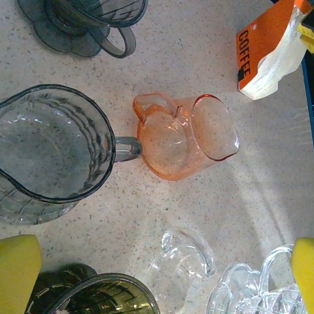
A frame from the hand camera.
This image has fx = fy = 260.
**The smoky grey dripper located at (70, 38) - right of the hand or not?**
no

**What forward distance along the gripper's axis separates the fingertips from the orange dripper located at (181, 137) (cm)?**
18.0 cm

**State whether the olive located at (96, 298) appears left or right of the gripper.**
left

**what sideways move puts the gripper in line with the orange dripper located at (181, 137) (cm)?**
right: 1.6 cm

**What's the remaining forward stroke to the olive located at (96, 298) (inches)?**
2.6 in

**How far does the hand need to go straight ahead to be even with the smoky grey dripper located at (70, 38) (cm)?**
23.0 cm

